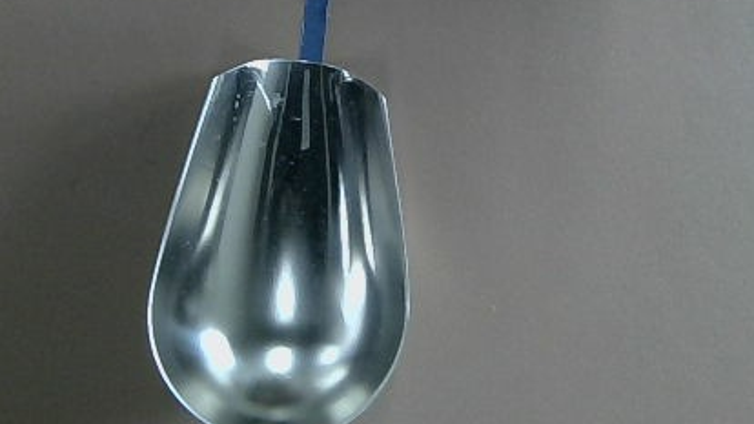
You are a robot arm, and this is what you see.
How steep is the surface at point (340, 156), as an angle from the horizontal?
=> 16 degrees
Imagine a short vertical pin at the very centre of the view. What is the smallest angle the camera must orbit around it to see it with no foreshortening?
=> 83 degrees
